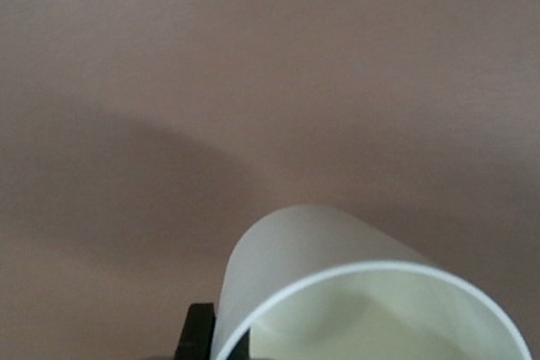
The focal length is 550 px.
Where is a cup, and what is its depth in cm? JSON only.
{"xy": [334, 298], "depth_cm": 21.9}
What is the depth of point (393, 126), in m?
0.266
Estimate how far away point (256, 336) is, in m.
0.216
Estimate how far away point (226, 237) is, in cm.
27.7
